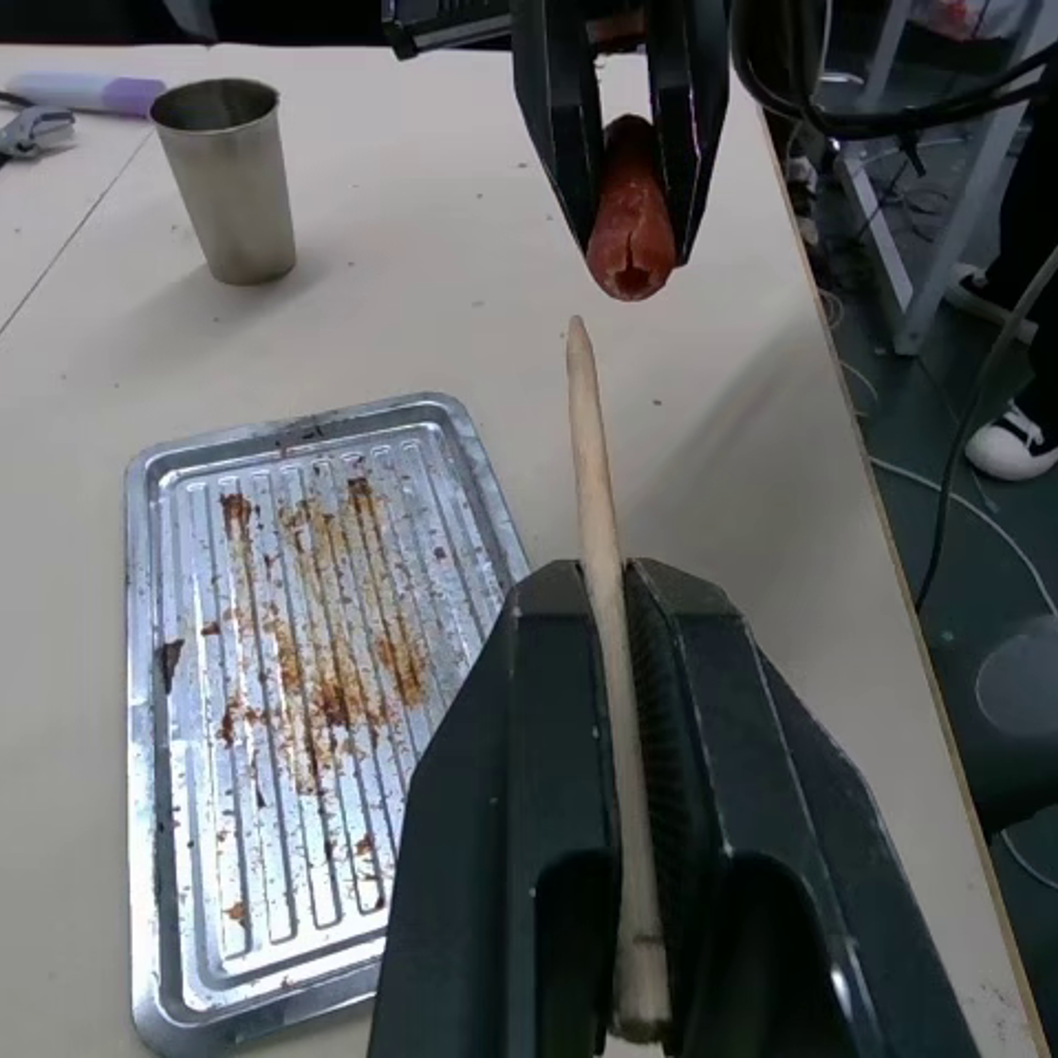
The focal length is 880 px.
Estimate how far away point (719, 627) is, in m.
0.08
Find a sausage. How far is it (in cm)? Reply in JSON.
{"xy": [633, 258], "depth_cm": 14.3}
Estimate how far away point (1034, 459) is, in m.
1.41
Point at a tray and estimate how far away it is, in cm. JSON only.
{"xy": [325, 563], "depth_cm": 31.7}
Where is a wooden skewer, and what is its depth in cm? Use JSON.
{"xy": [642, 979], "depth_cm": 6.7}
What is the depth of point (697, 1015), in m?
0.07
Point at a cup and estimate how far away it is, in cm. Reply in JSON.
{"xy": [217, 126], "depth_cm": 42.0}
